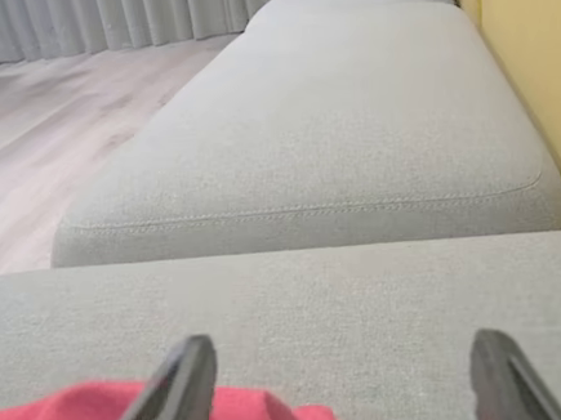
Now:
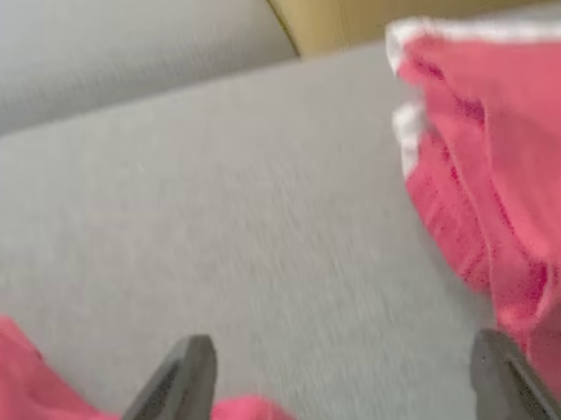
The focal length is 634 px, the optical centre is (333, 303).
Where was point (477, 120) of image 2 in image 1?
out of view
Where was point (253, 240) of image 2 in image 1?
out of view
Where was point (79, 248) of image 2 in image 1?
[446, 391]
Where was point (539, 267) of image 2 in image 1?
out of view
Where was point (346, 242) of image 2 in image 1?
out of view
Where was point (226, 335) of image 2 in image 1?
out of view
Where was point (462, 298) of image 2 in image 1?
out of view
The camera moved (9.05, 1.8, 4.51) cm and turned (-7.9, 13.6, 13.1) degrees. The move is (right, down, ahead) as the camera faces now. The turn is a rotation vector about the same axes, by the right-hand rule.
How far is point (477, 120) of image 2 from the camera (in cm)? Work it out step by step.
In image 1: out of view, so can't triangulate
Depth ≈ 19.2 cm
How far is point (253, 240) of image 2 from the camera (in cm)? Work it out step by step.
In image 1: out of view, so can't triangulate
Depth ≈ 25.0 cm
